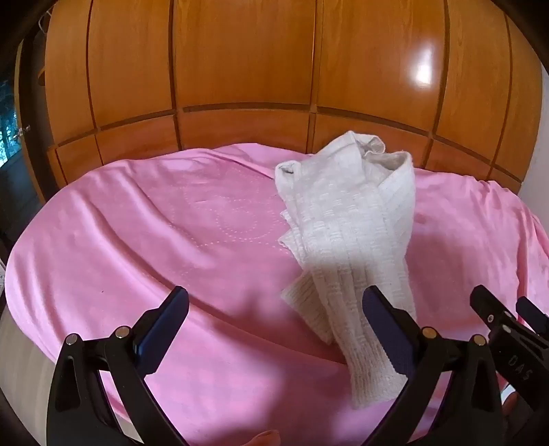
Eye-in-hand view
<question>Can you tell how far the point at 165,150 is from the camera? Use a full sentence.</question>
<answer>The point at 165,150 lies at roughly 64.0 cm from the camera.</answer>
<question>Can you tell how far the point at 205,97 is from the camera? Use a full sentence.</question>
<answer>The point at 205,97 lies at roughly 52.7 cm from the camera.</answer>
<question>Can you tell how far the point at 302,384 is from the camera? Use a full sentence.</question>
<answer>The point at 302,384 lies at roughly 16.8 cm from the camera.</answer>
